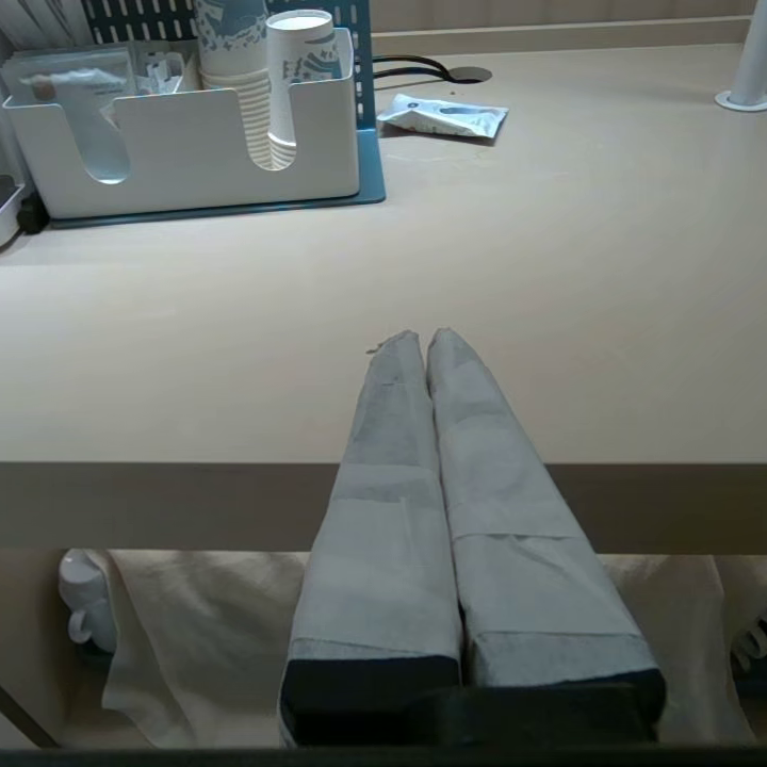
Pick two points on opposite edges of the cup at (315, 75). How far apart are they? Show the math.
Real span ≈ 5.9 cm
Edges: (269, 77), (342, 74)
Span in the image = √((342 − 269)² + (77 − 74)²) = 73 px
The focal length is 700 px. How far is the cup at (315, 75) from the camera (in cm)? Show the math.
Depth = focal length × real span ÷ span in the image = 700 × 5.9 ÷ 73 = 56.6 cm
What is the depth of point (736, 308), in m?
0.479
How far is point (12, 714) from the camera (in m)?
0.697
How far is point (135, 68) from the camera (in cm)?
58.0
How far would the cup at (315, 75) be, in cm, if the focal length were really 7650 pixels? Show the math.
Depth = focal length × real span ÷ span in the image = 7650 × 5.9 ÷ 73 = 618.3 cm
